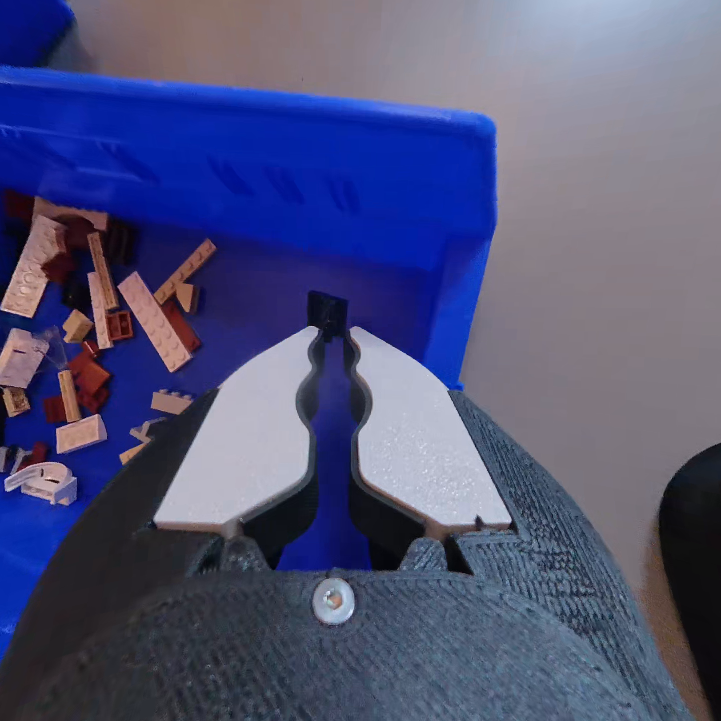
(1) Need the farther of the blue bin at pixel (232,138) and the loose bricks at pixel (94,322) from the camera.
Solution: The loose bricks is the more distant one.
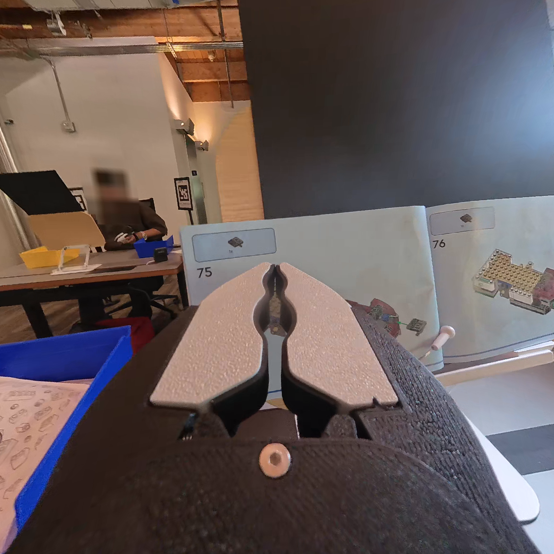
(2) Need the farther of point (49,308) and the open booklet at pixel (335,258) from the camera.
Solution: Point (49,308) is the more distant one.
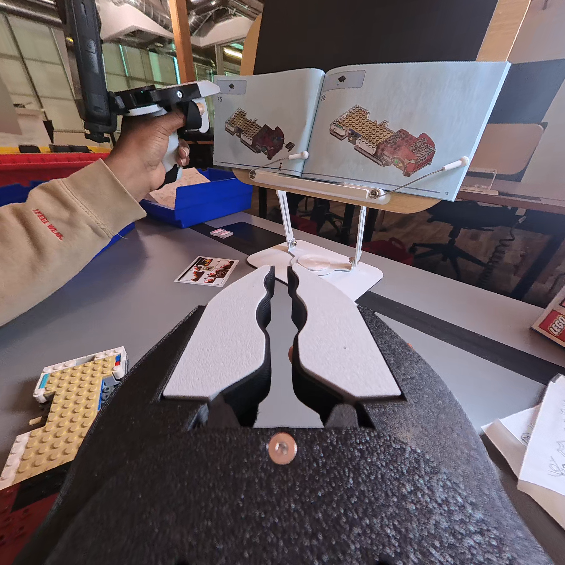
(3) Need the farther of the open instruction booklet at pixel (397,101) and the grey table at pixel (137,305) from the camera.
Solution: The grey table is the more distant one.
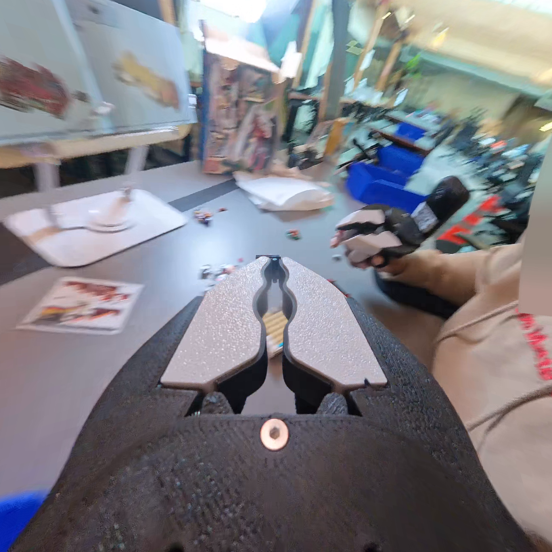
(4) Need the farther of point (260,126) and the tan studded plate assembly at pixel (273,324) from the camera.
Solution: Point (260,126) is the more distant one.
